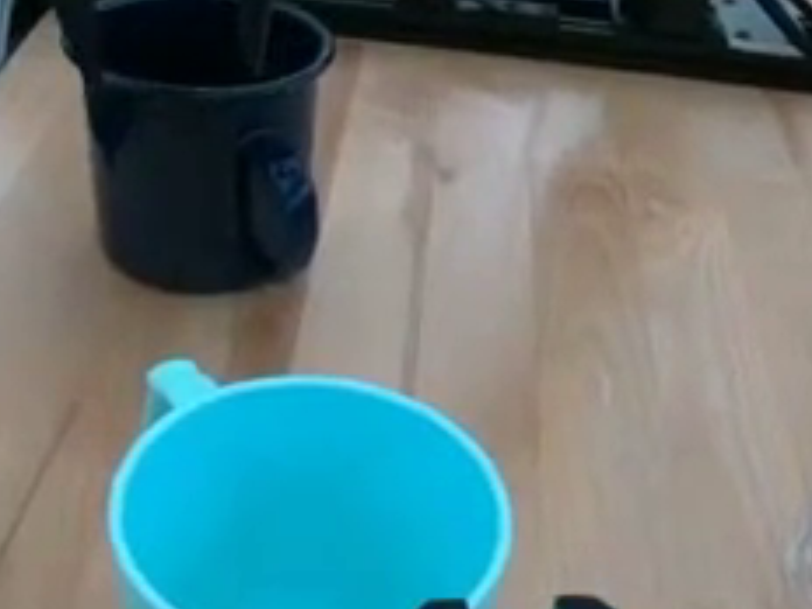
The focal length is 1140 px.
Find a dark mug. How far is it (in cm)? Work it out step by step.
Position in the image: (201, 127)
Edges: (92, 131), (308, 151)
Apparent span = sqrt((308 - 92)**2 + (151 - 131)**2) = 217 px
Real span ~ 8.0 cm
Distance from the camera = focal length * real span / apparent span = 1140 * 8.0 / 217 = 42.0 cm
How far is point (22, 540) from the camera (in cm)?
34.6
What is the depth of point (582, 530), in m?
0.372
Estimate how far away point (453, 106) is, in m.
0.601
